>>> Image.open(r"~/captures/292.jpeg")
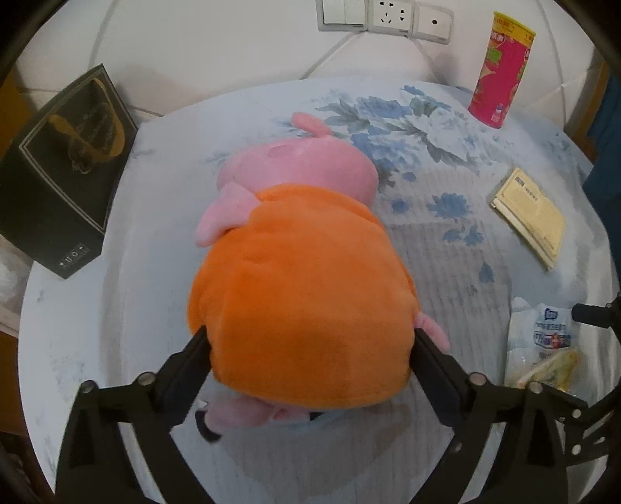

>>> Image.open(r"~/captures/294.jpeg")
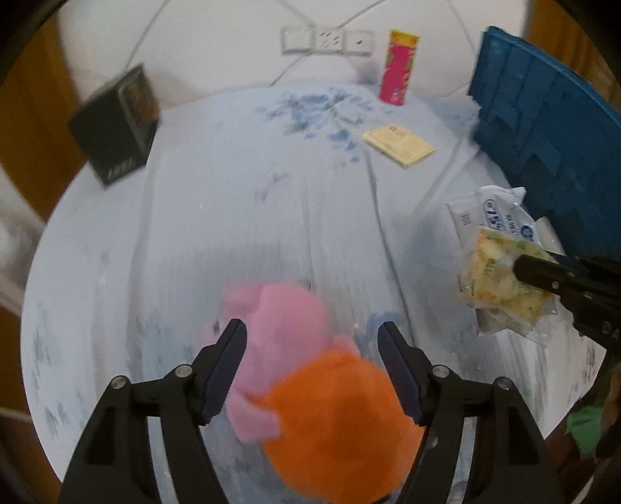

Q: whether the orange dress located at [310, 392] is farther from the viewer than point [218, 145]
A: nope
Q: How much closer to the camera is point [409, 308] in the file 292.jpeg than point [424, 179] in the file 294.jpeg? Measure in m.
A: 0.226 meters
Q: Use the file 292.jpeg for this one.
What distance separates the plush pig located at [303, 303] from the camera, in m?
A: 0.085 meters
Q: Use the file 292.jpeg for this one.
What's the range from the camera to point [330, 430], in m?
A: 0.122 meters
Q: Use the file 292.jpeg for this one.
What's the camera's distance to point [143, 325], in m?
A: 0.159 meters
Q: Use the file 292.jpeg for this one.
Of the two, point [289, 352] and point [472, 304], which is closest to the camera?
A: point [289, 352]
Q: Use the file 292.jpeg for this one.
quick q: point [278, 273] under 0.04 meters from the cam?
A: nope
